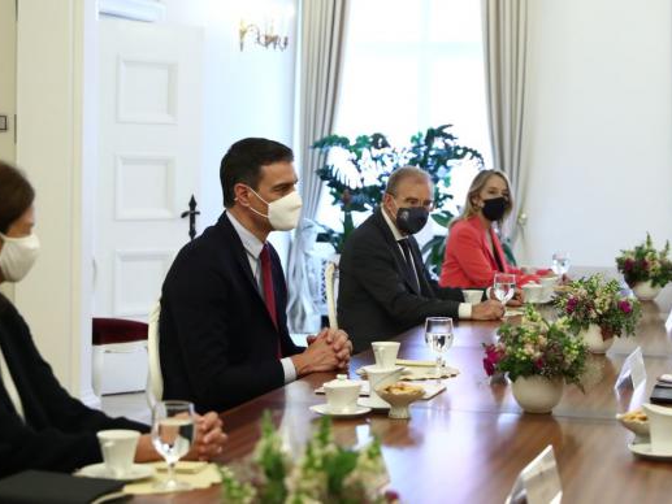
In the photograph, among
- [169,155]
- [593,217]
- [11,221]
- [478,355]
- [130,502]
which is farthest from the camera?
[593,217]

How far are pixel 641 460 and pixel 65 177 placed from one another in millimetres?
3786

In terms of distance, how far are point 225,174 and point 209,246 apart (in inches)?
13.8

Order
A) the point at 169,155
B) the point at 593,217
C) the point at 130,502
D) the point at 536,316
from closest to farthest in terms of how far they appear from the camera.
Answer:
the point at 130,502 → the point at 536,316 → the point at 169,155 → the point at 593,217

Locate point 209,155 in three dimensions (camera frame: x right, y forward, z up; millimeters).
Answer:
(-874, 8621, 671)

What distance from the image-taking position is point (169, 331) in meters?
3.33

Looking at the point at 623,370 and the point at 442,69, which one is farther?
the point at 442,69

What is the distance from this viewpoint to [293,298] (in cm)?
960

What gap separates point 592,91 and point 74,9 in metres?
4.52

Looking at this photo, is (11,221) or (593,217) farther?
(593,217)

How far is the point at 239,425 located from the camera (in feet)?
8.77

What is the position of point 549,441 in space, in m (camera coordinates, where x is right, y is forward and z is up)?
(0.44, 2.57, -0.39)

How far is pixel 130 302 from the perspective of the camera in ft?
24.2

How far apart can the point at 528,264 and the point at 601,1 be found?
1.95m

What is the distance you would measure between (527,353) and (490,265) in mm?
3129

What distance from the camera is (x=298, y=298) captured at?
9.59 m

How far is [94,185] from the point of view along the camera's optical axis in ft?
19.1

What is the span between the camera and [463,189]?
31.4 feet

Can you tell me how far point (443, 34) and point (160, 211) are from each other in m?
3.13

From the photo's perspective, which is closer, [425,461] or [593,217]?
[425,461]

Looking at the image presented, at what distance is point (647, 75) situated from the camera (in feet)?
29.0

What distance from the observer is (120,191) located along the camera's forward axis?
735 cm

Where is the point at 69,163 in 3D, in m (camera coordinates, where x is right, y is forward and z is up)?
(-1.21, 5.63, 0.40)
